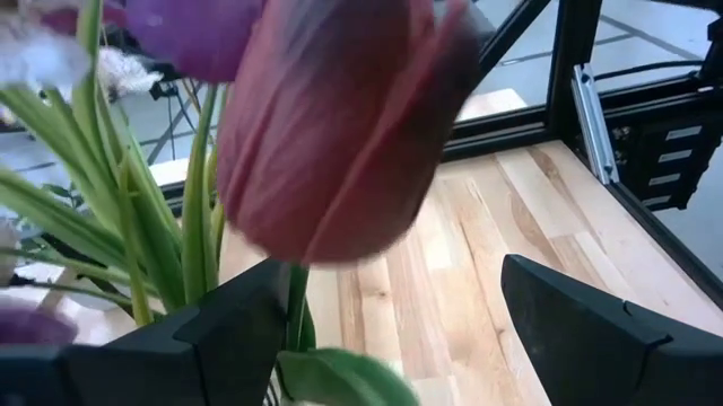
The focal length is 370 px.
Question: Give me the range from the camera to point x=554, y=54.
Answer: 46.6 centimeters.

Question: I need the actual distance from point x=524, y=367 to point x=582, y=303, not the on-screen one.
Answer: 28.5 centimeters.

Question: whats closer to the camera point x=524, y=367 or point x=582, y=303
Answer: Point x=582, y=303.

